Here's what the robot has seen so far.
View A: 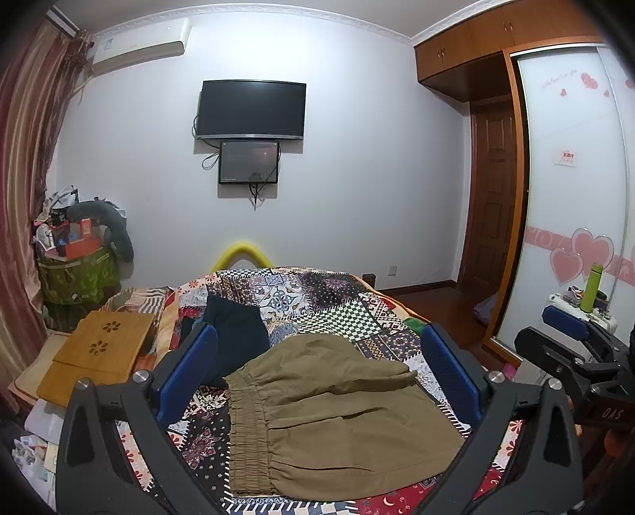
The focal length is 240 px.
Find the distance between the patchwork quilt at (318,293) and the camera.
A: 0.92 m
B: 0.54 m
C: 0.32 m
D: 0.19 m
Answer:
A
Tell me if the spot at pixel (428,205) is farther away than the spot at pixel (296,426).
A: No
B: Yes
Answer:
B
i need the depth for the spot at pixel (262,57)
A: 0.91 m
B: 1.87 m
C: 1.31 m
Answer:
C
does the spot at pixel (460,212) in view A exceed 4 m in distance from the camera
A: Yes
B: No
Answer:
B
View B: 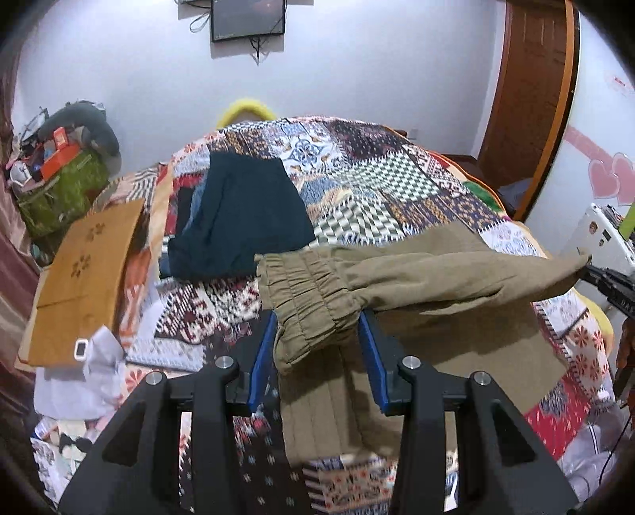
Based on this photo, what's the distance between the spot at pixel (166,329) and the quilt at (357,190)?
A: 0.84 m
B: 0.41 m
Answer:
B
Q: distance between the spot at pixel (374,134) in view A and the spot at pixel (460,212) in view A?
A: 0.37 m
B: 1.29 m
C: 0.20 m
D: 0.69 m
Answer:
B
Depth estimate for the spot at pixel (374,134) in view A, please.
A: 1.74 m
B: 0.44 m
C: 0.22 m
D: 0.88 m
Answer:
A
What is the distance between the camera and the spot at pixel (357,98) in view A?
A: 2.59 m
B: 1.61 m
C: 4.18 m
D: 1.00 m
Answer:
B
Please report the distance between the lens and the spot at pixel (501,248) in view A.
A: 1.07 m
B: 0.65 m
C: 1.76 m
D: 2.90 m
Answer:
C
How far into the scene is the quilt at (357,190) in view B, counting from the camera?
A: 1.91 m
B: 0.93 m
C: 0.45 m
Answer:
C
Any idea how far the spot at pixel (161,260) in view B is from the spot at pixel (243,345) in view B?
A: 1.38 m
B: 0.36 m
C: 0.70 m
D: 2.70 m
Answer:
B
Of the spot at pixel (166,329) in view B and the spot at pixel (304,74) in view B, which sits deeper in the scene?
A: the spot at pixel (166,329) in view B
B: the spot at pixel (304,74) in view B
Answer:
B
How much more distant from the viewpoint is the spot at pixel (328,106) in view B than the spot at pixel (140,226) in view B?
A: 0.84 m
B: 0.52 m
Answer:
A
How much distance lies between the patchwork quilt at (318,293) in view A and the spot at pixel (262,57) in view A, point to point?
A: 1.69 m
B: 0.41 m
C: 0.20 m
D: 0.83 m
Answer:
A
